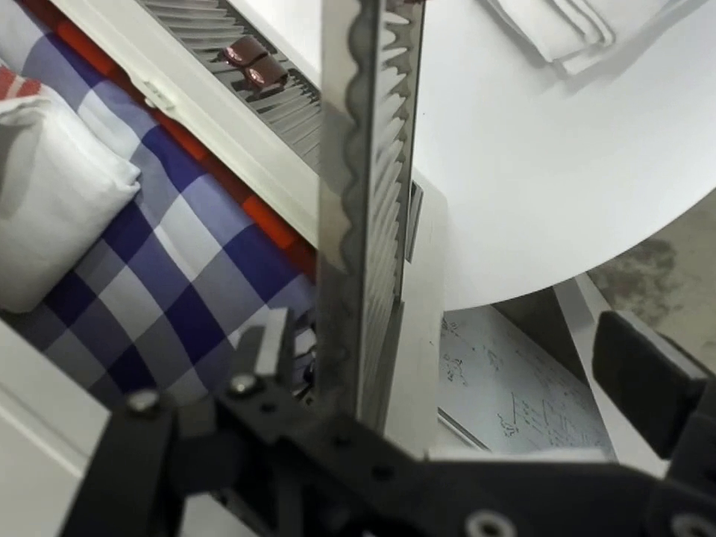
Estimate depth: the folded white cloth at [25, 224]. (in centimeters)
approx. 36.9 cm
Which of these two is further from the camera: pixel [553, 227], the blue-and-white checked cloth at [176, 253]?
pixel [553, 227]
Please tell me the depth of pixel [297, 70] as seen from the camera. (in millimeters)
approx. 567 mm
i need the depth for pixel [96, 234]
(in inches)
approx. 14.6 in
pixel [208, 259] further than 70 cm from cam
no
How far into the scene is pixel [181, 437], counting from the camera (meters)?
approx. 0.104 m
